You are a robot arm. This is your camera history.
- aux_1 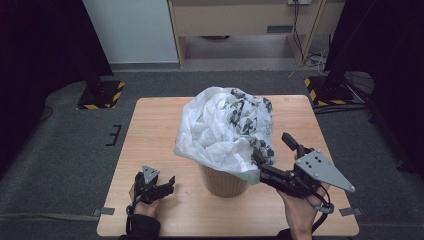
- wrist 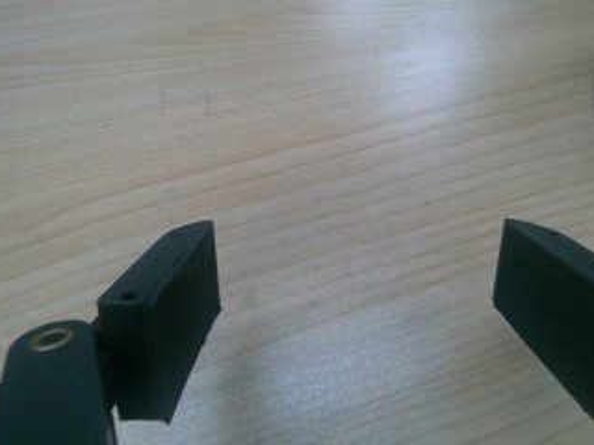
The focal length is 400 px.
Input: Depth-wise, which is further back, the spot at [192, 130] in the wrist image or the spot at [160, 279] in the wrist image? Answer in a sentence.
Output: The spot at [192, 130] in the wrist image lies farther out.
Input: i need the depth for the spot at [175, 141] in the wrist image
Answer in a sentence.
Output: It's about 17.3cm away.
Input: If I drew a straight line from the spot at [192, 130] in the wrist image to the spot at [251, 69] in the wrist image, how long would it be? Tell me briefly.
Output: Around 4.9cm, point to point.
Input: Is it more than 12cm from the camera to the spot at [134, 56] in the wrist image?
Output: Yes.
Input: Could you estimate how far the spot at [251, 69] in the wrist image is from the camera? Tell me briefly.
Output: 20.0cm or so.
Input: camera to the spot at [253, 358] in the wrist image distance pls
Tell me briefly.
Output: Close to 12.1cm.
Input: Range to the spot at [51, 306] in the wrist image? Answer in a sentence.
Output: It's roughly 13.3cm from the lens.
